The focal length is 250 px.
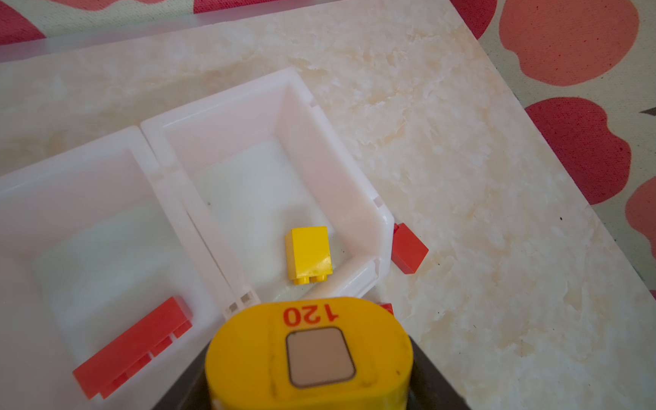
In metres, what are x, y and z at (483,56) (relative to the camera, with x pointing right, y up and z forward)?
(0.253, 0.229, 0.433)

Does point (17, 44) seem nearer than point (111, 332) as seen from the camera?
No

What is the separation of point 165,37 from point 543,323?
1.715ft

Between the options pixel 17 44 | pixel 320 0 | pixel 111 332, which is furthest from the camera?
pixel 320 0

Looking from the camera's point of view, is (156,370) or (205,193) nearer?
(156,370)

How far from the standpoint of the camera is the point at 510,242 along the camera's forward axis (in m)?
0.338

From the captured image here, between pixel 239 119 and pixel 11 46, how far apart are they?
0.249 metres

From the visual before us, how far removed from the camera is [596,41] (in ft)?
1.274

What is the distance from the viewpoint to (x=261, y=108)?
0.207 m

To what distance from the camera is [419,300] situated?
0.274m

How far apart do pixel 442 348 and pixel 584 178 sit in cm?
41.1

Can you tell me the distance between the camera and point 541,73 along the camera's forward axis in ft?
1.474

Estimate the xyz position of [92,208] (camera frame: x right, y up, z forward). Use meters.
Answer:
(-0.174, -0.002, 0.174)

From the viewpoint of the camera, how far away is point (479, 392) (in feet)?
0.881

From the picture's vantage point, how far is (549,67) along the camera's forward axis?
17.26 inches

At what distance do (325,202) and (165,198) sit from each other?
0.140m

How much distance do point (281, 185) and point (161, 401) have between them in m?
0.202

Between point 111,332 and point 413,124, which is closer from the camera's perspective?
point 111,332

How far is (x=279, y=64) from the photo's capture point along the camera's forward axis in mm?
296

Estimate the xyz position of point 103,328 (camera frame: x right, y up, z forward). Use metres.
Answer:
(-0.167, -0.086, 0.177)

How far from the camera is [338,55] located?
33.1cm

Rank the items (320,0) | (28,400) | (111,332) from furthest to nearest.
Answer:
1. (320,0)
2. (111,332)
3. (28,400)

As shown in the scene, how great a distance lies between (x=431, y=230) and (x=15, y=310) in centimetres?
34.9
